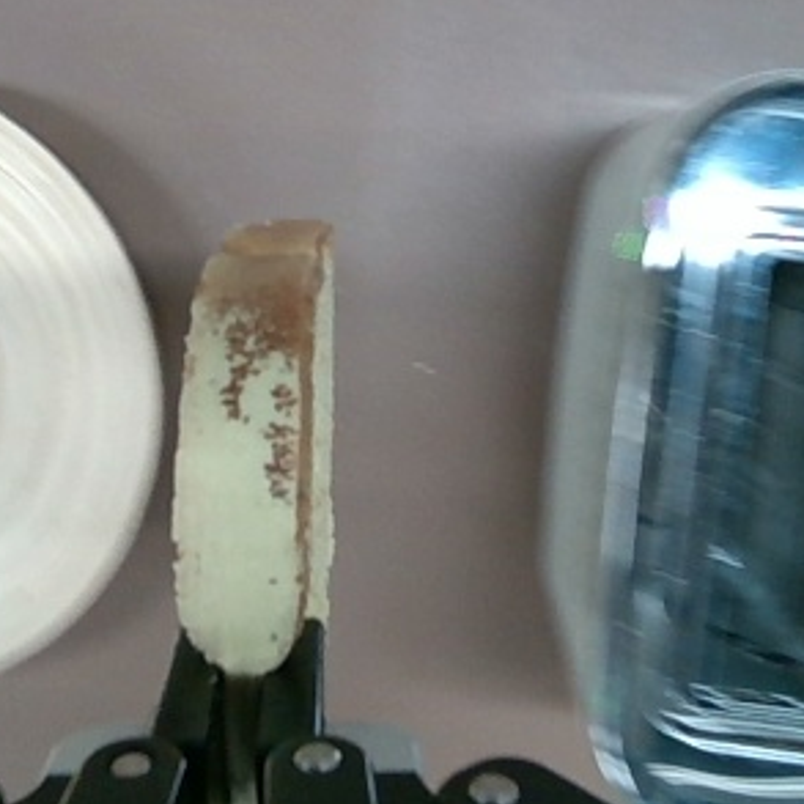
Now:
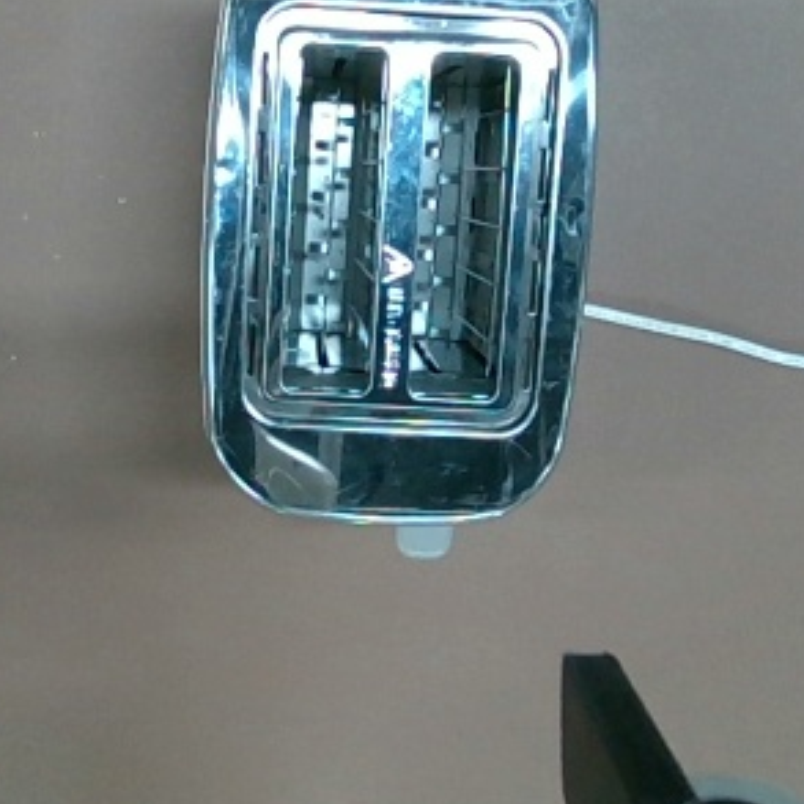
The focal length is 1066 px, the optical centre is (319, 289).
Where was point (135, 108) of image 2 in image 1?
[447, 261]
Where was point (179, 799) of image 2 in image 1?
out of view
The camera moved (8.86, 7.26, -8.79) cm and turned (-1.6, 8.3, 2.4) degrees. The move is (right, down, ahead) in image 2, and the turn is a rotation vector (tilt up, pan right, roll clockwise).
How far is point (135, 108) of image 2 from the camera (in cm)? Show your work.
In image 1: (447, 261)
Lens distortion: small
Without the rotation = (447, 261) rotated by (1.6, -8.3, -2.4) degrees = (290, 229)
Disparity in x = 290 - 135 = 155 px
Pixels from centre = 290 - 319 = -29 px
Depth = (focal length * move right - pixels from centre * move ahead) / disparity = (1066 * 8.86 - (-29) * (-8.79)) / 155 = (9444.76 - 254.91) / 155 = 9189.85 / 155 = 59.3 cm
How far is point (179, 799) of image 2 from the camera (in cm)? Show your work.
In image 1: out of view, so can't triangulate
Estimated depth ≈ 64.0 cm
